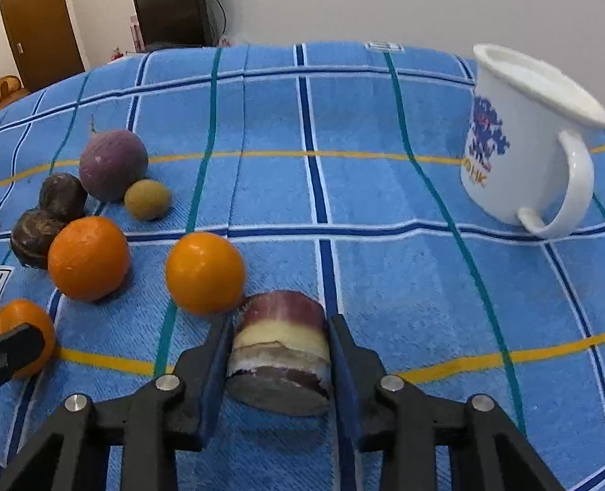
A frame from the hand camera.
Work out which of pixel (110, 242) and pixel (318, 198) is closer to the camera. pixel (110, 242)
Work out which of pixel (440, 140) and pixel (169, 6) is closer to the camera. pixel (440, 140)
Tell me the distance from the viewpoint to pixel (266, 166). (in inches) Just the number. 8.2
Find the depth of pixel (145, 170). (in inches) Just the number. 7.4
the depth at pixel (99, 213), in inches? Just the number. 7.3
